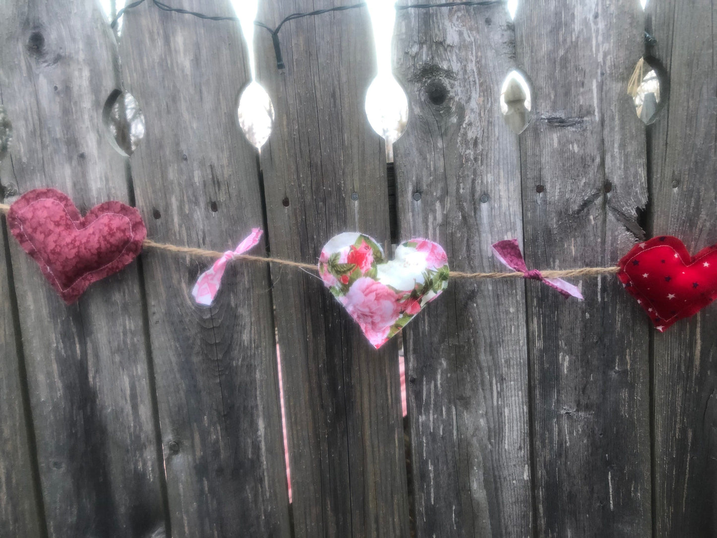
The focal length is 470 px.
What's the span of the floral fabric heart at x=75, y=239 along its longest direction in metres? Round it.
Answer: 0.14
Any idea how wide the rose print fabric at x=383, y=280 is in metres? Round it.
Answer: 0.13
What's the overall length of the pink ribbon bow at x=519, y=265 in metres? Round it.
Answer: 0.10
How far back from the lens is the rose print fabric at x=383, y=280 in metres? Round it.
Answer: 0.47
